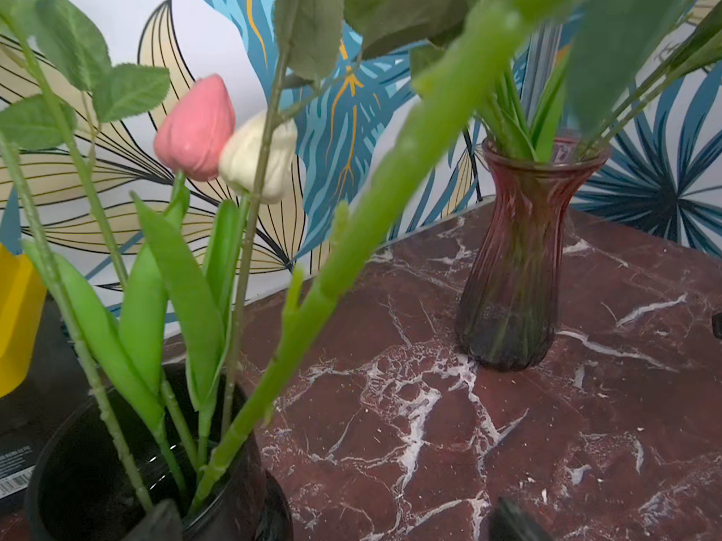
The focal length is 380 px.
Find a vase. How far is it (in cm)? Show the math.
Pixel: (506, 317)
Edge pixels: (488, 366), (542, 163)
Size in the image = sqrt((542 - 488)^2 + (366 - 163)^2) = 210 px
Actual size ≈ 20.5 cm
Depth = focal length * actual size / size in the image = 380 * 20.5 / 210 = 37.1 cm
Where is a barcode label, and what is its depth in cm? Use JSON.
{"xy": [16, 481], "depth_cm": 31.6}
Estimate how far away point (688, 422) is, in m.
0.358
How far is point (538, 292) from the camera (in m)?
0.372
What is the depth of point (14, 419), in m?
0.278
